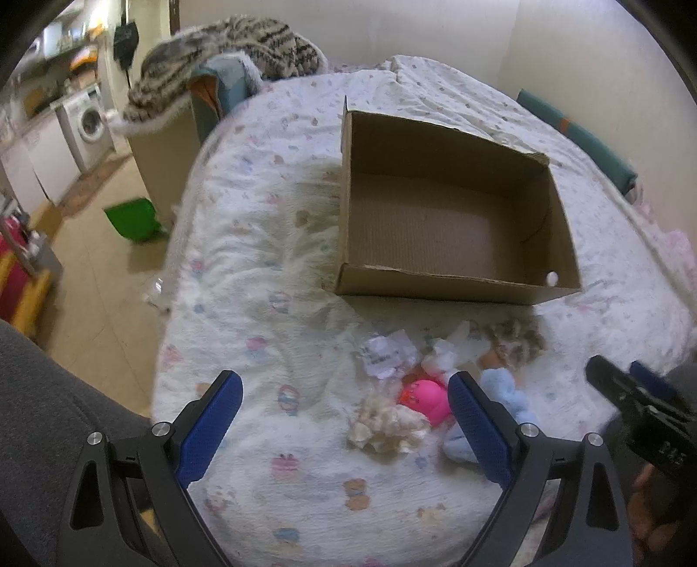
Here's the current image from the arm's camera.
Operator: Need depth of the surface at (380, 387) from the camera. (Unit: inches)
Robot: Looks like 9 inches.
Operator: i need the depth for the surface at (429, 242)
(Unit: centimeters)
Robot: 32 centimeters, roughly.
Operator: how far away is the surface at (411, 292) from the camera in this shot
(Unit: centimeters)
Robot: Its depth is about 26 centimeters.
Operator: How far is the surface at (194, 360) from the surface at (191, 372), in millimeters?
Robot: I get 12 millimeters.
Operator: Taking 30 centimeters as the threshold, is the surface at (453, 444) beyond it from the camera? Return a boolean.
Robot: False
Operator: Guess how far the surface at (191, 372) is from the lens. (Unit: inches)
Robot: Roughly 8 inches from the viewpoint.
